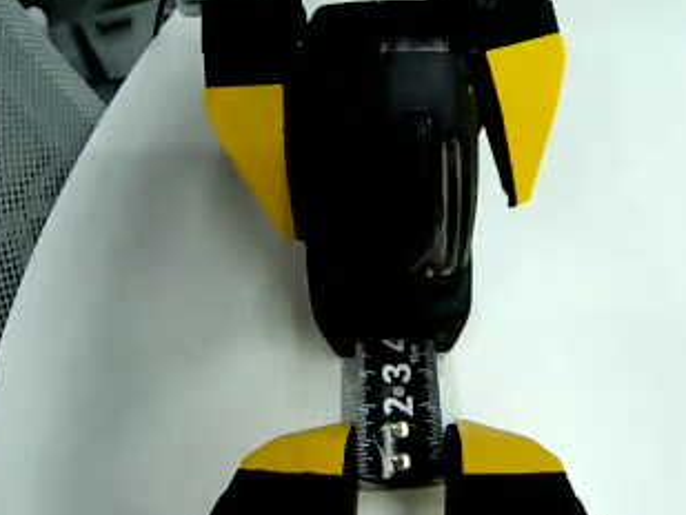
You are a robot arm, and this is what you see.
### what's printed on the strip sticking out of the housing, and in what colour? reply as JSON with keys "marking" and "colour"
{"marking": "numbers and ruler tick marks", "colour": "white"}

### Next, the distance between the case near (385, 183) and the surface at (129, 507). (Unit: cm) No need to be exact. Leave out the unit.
13

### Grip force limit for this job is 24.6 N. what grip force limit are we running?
24.6 N

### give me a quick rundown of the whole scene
A black tape measure sits over a white surface with a short length of its dark, numbered blade pulled out. Black and yellow gripper fingers flank the housing at the top and the end of the blade at the bottom. A grey mesh-like material is visible at the left edge.

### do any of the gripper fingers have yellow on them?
Yes, the fingers have yellow sections.

